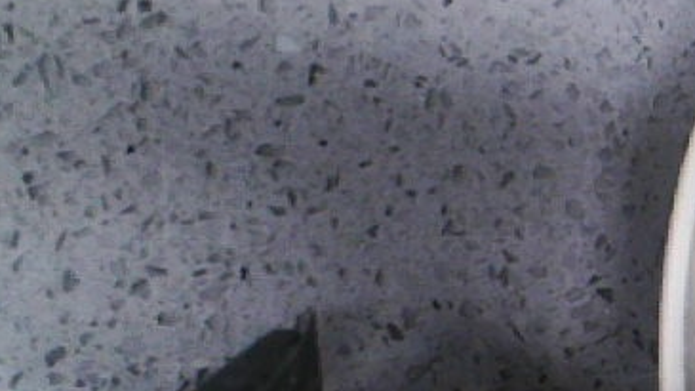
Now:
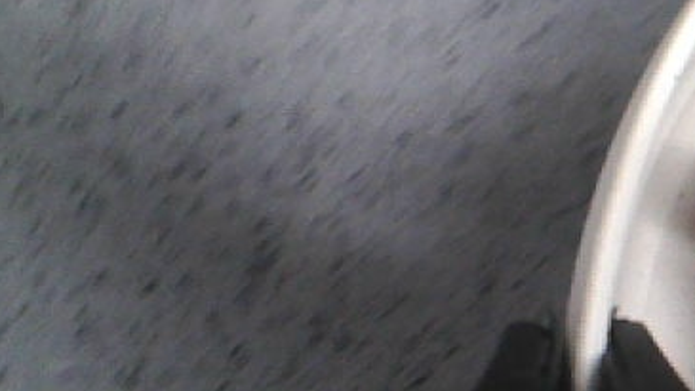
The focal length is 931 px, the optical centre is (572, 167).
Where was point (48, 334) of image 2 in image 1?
[418, 231]
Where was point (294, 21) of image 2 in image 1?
out of view
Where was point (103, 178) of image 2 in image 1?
[447, 65]
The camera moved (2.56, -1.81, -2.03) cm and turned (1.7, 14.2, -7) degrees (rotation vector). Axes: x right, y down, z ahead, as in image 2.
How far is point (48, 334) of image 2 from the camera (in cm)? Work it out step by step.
Same point in image 1: (418, 231)
Lens distortion: small
Without the rotation = (418, 231) rotated by (-1.7, -14.2, 7) degrees = (156, 229)
Disparity in x = 156 - 48 = 108 px
Pixels from centre = 156 - 572 = -416 px
Depth = (focal length × move right - pixels from centre × move ahead) / disparity = (931 × 2.56 - (-416) × (-2.03)) / 108 = (2383.36 - 844.48) / 108 = 1538.88 / 108 = 14.2 cm
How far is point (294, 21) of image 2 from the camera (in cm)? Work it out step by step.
Same point in image 1: out of view, so can't triangulate
Depth by eye ≈ 17.9 cm
